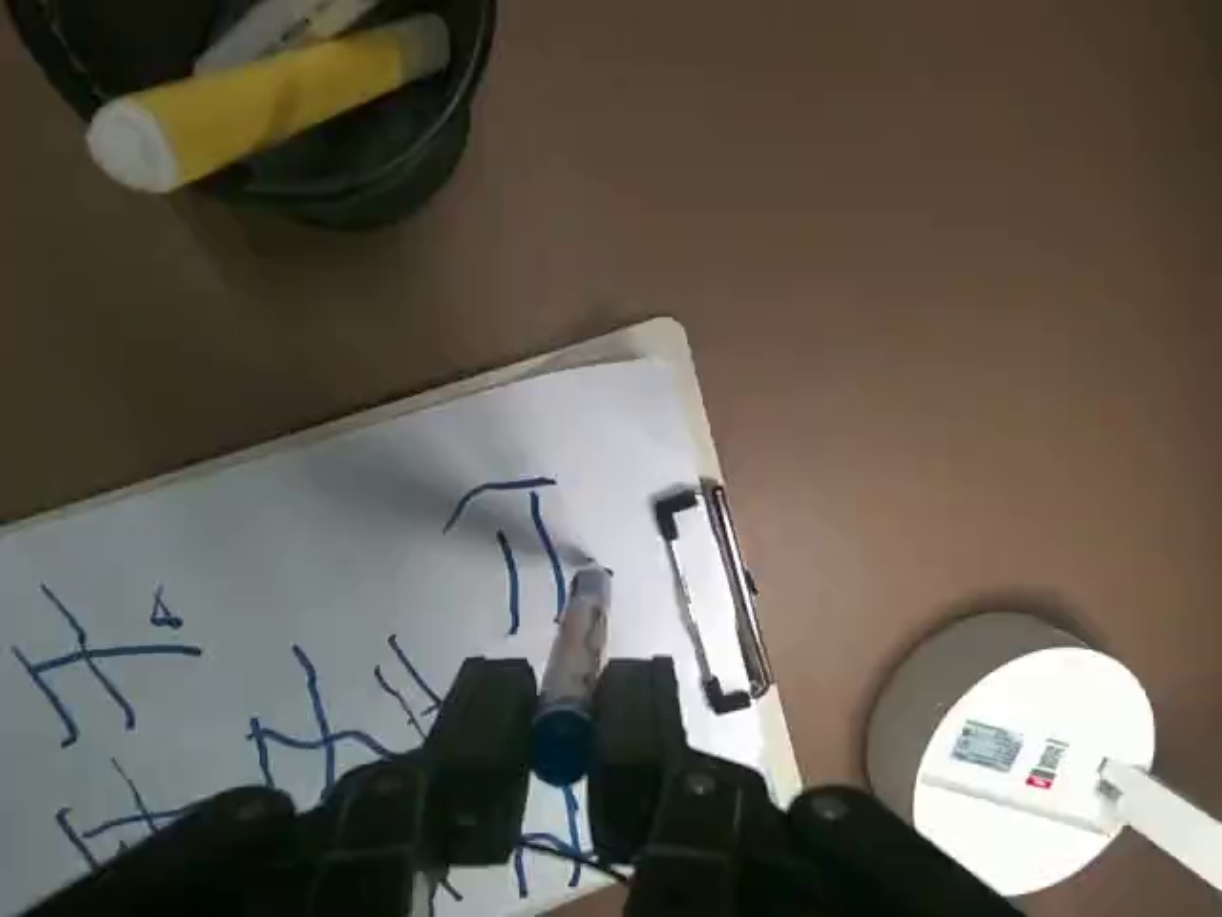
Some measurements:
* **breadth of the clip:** 3.0 cm
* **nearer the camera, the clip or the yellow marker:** The yellow marker
